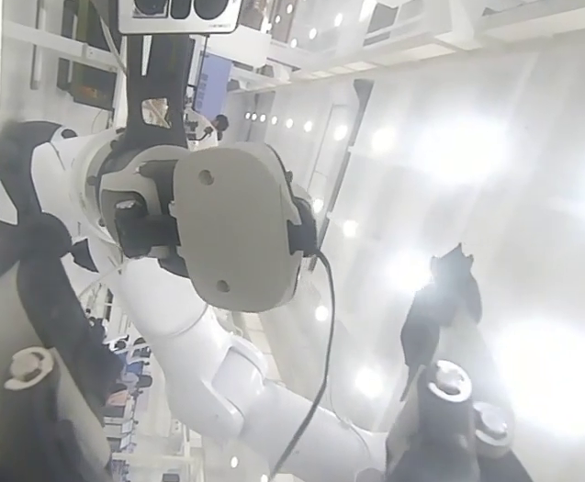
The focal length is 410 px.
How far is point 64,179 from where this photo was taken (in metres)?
0.273

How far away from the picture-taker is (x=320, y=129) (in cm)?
704.4

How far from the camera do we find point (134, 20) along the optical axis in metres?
0.181

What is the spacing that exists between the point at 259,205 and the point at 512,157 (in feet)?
16.513

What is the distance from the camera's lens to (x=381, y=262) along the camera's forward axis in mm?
5636

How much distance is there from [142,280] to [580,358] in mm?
4379

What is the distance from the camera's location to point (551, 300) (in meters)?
4.003

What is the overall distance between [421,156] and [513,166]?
3.831 feet

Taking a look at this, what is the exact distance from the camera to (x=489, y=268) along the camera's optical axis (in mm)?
4504

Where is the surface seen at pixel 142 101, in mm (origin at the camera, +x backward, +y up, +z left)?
(-233, 80, 88)

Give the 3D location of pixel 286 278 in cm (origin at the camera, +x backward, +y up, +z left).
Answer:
(-13.9, -1.3, 0.3)

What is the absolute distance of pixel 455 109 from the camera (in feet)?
16.996

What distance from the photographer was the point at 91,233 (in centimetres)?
29.7

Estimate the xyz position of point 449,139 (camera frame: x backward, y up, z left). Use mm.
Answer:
(-5177, 1202, -1833)

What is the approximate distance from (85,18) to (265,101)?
4.902 meters

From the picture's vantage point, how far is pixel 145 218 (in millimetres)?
166

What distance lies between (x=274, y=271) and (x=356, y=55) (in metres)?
6.525

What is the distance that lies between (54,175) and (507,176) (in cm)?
493.3
